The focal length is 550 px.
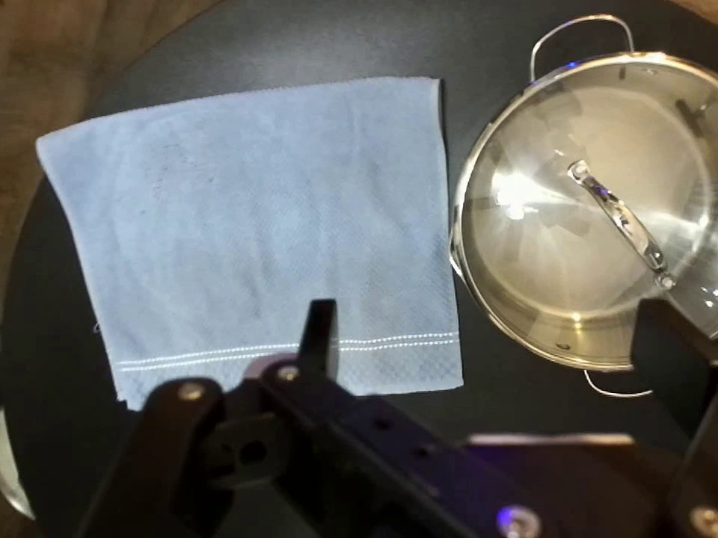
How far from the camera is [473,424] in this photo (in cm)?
60.3

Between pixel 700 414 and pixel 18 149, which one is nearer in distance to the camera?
pixel 700 414

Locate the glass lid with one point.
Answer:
[622,217]

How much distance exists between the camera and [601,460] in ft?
0.297

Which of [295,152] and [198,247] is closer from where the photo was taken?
[295,152]

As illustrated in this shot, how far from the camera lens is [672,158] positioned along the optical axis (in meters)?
0.503

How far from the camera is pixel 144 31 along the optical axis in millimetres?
1338

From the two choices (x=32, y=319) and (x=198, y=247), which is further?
(x=32, y=319)

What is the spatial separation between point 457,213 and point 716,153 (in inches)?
9.67

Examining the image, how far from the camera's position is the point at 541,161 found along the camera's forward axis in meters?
0.531

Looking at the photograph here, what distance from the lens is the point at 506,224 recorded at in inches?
21.74

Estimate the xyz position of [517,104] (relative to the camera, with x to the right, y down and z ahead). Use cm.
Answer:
(12.2, -12.6, 41.7)

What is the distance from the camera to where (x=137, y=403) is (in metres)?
0.671

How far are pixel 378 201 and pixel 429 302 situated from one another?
120 millimetres

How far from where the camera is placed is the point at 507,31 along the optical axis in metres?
0.506

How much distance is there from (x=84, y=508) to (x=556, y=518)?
31.77 inches

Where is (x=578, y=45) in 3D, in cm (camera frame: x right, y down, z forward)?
(20.2, -20.7, 49.7)

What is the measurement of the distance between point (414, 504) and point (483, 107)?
0.500m
